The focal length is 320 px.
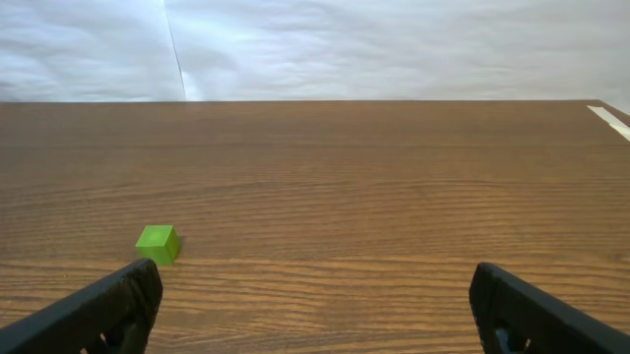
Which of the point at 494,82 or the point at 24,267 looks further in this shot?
the point at 494,82

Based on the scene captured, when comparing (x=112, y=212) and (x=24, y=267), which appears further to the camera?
(x=112, y=212)

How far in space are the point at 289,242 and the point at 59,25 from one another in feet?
1.845

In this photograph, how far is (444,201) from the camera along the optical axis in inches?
14.70

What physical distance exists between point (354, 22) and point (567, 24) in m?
0.358

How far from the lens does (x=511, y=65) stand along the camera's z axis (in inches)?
22.78

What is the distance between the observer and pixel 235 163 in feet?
1.445

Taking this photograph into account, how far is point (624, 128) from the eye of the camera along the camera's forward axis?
0.521 metres

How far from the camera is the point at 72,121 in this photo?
0.549m

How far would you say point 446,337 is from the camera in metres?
0.243

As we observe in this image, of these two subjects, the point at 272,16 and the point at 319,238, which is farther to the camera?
the point at 272,16

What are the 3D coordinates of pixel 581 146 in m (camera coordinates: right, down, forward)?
(0.397, -0.051, 0.474)

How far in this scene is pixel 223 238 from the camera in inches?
12.87

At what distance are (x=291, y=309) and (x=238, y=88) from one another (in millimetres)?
459

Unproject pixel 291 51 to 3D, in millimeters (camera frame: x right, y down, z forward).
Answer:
(-38, -227, 567)

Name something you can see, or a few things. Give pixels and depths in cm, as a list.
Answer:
- green cube (158, 242): 29.0 cm

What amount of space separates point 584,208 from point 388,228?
23.0 cm

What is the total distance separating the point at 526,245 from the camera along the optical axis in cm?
31.8
